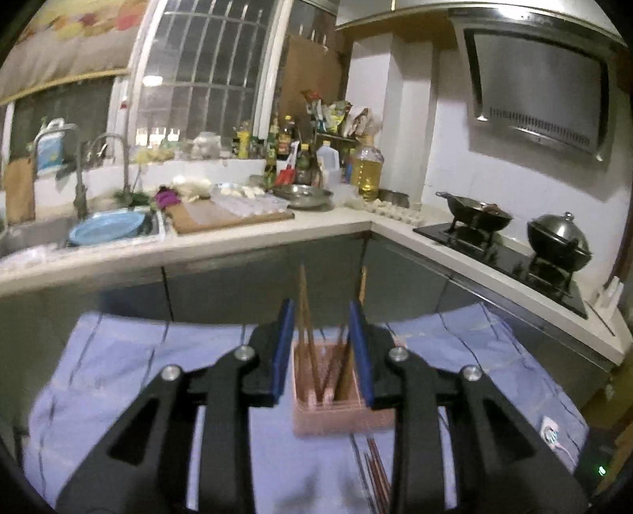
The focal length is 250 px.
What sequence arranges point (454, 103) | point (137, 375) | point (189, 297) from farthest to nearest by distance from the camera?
1. point (454, 103)
2. point (189, 297)
3. point (137, 375)

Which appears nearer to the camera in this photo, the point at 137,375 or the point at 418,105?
the point at 137,375

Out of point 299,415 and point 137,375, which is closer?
point 299,415

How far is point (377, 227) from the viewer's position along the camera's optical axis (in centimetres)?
92.6

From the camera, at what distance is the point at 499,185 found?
920 millimetres

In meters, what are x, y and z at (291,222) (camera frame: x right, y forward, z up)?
(-0.080, 0.783, 0.110)

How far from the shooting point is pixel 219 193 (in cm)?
83.0

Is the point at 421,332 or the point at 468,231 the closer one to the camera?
the point at 421,332

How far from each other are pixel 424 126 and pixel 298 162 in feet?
2.273

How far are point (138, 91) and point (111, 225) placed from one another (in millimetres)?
686

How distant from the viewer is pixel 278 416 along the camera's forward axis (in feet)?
1.001

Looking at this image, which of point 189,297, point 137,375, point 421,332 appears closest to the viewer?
point 137,375

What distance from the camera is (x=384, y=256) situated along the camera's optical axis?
92.7 cm

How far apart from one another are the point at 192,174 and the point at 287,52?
33.02 inches

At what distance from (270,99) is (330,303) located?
1032 mm

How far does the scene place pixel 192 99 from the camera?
3.122 ft

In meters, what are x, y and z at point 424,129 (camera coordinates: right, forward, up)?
(0.565, 1.081, 0.667)

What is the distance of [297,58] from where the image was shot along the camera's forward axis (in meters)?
1.028

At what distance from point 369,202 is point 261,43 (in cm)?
110.8

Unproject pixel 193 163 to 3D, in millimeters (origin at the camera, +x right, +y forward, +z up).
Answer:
(-528, 907, 396)

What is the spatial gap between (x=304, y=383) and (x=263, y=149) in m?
1.105

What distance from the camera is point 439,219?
1136mm

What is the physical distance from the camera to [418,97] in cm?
104.2
